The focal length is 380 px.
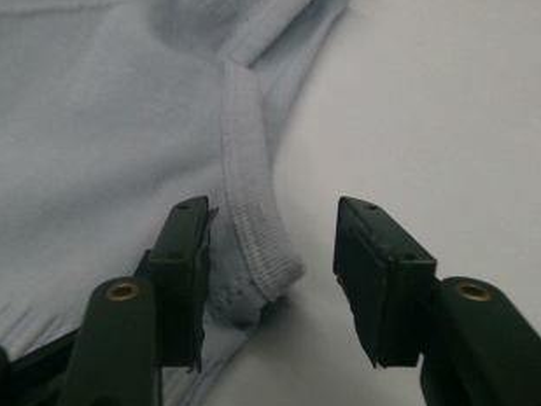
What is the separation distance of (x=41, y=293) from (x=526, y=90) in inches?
9.35

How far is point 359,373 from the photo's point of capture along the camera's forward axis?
0.386ft

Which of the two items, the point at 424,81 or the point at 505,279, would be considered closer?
the point at 505,279

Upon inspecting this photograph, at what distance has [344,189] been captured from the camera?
15.2 centimetres

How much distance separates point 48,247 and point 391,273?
0.100 m

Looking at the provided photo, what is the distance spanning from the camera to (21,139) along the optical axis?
5.48 inches

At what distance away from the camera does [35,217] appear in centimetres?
11.7

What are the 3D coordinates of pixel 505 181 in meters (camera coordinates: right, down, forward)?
(0.100, -0.009, 0.170)

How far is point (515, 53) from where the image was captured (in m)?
0.222

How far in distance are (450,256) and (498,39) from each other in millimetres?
153

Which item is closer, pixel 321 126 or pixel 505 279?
pixel 505 279

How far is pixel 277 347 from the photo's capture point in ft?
0.385

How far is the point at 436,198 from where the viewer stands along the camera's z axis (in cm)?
15.9

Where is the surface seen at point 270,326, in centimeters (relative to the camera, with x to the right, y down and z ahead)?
(0.0, 3.6, 11.1)

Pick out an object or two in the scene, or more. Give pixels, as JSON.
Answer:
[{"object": "armhole band", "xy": [247, 168]}]

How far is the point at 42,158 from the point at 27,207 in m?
0.024

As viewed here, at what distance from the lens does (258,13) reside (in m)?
0.187

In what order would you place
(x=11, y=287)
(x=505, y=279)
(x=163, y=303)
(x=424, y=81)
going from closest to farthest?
1. (x=163, y=303)
2. (x=11, y=287)
3. (x=505, y=279)
4. (x=424, y=81)
